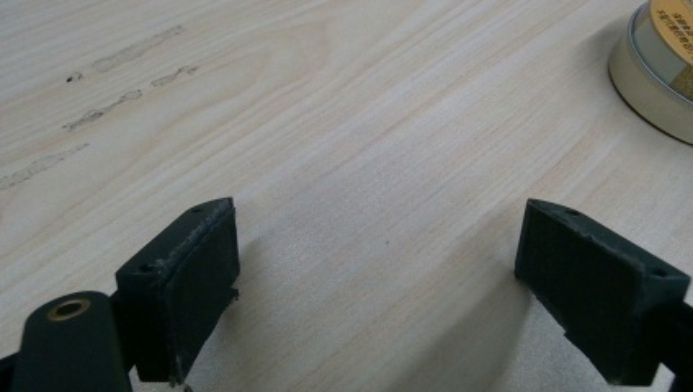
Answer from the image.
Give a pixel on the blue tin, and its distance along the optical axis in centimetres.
Blue tin not found
does the tin exceed 7 centimeters in distance from the camera
Reply YES or NO.
YES
